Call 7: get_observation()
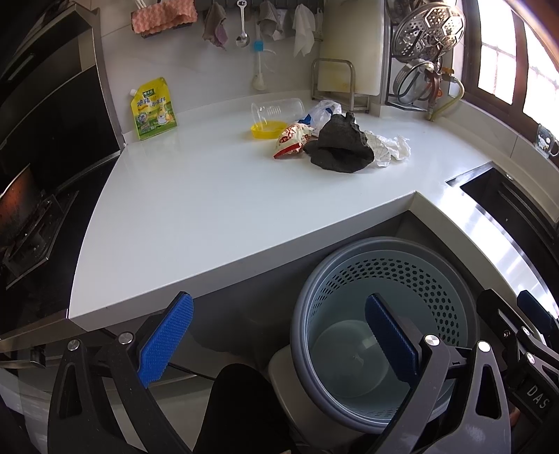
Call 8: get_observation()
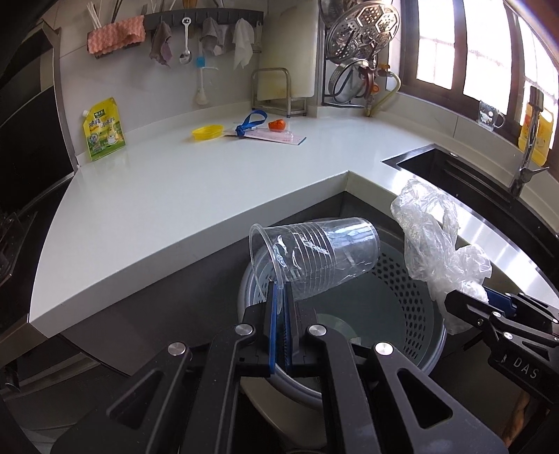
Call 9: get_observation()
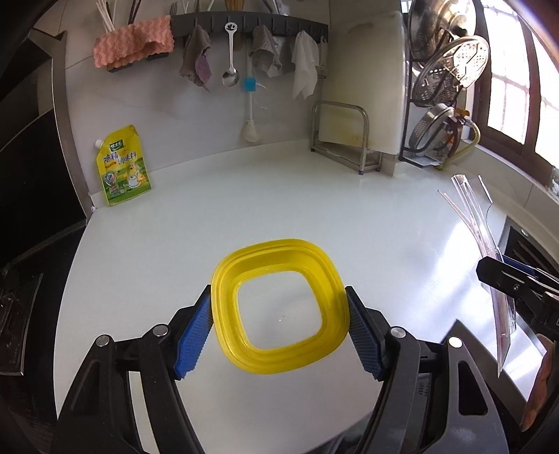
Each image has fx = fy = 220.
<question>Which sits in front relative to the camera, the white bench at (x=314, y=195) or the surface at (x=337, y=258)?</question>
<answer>surface at (x=337, y=258)</answer>
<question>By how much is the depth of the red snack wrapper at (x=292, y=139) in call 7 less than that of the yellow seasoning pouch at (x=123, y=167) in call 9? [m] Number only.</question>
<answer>0.090</answer>
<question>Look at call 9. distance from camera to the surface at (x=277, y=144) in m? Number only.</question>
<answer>0.589</answer>
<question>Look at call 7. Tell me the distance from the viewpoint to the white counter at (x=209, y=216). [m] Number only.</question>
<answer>0.238</answer>
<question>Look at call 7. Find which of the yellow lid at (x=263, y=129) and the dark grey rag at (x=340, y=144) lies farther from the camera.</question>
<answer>yellow lid</answer>
